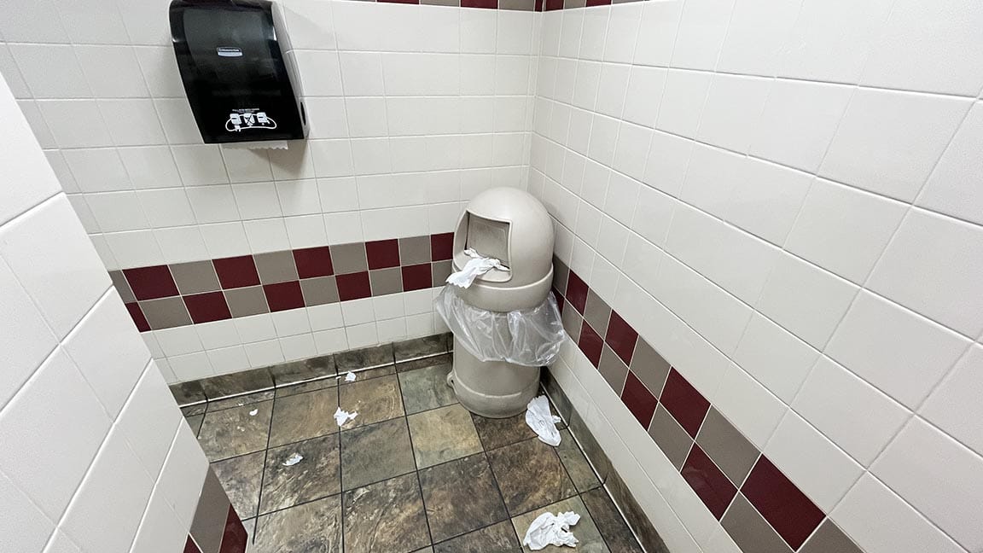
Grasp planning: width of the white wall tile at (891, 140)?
~13.9cm.
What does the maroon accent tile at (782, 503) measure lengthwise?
~13.4cm.
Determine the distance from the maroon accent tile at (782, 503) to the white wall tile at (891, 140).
~53.3cm.
